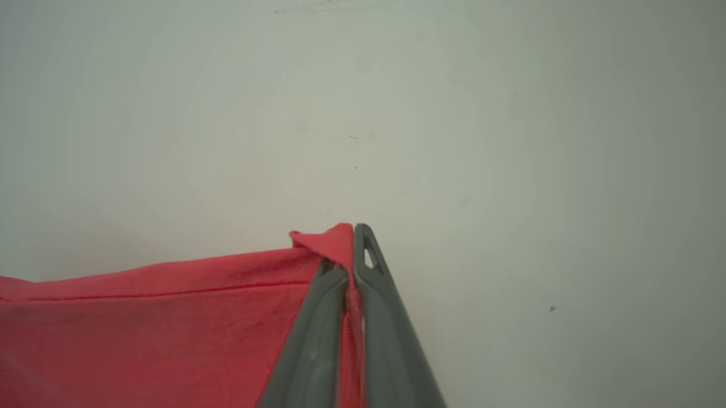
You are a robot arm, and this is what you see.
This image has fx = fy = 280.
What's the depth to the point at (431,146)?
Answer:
It's 34.0 cm away.
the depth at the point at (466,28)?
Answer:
The camera is 30.9 cm from the point at (466,28).
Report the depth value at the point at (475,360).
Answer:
It's about 37.3 cm away.
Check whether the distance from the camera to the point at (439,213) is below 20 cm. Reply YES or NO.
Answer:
NO
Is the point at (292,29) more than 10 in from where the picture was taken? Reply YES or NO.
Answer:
YES
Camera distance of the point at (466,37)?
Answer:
Estimated at 31.0 cm.
